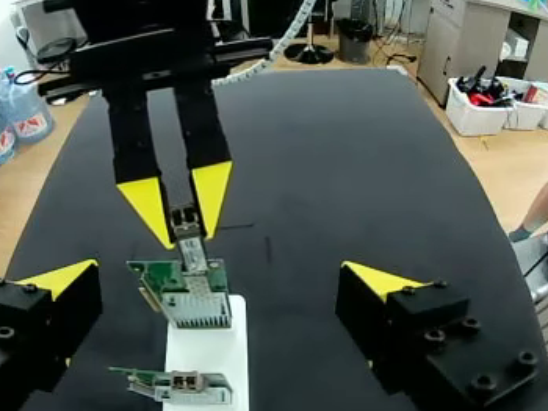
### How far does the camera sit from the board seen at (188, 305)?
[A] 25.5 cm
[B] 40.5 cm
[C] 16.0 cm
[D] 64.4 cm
A

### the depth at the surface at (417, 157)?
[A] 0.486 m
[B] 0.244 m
A

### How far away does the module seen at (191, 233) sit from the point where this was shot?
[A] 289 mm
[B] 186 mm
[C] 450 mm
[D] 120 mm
B

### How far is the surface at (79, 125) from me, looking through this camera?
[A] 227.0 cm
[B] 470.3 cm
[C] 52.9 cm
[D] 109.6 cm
C

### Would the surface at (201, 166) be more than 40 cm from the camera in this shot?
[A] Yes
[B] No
B

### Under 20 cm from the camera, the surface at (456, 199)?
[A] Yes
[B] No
B

